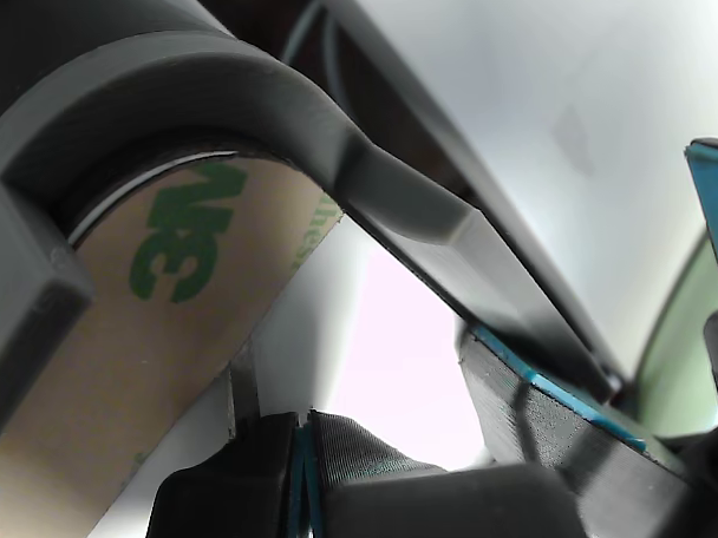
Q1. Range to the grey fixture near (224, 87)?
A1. The grey fixture near (224, 87) sits about 99 millimeters away.

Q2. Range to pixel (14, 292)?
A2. Pixel (14, 292) sits about 72 millimeters away.

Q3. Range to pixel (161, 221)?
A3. Pixel (161, 221) sits about 94 millimeters away.

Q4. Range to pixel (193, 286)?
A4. Pixel (193, 286) sits about 103 millimeters away.

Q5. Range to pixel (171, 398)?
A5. Pixel (171, 398) sits about 111 millimeters away.

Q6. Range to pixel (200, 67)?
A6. Pixel (200, 67) sits about 96 millimeters away.

